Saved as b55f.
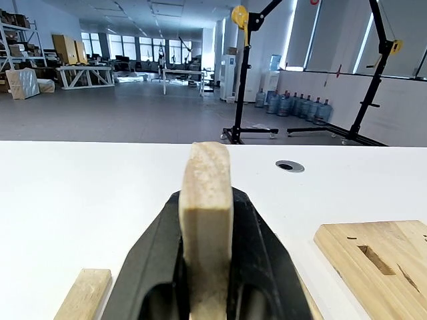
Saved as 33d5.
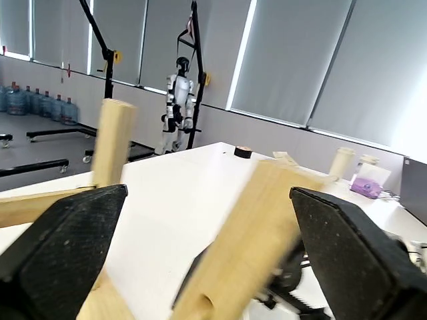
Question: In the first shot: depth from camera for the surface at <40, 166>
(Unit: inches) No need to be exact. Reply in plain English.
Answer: Around 14 inches.

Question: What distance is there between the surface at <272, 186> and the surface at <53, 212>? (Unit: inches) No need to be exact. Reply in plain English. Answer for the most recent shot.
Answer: Best guess: 4 inches.

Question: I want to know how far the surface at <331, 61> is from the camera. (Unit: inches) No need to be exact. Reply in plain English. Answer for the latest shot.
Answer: Looks like 77 inches.

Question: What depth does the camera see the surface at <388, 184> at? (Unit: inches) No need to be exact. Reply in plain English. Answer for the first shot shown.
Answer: The camera is 15 inches from the surface at <388, 184>.

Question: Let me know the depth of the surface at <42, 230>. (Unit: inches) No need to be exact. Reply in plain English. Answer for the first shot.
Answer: Somewhere near 9 inches.

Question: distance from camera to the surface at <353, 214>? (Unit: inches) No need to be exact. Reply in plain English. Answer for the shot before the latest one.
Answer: Maybe 12 inches.

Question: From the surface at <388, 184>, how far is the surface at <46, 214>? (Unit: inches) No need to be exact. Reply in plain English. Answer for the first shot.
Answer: I get 22 inches.

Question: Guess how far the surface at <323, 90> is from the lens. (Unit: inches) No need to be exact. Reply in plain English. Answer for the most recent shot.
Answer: 80 inches or so.

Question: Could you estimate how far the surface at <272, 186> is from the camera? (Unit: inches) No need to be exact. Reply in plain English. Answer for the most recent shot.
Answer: That's 5 inches.

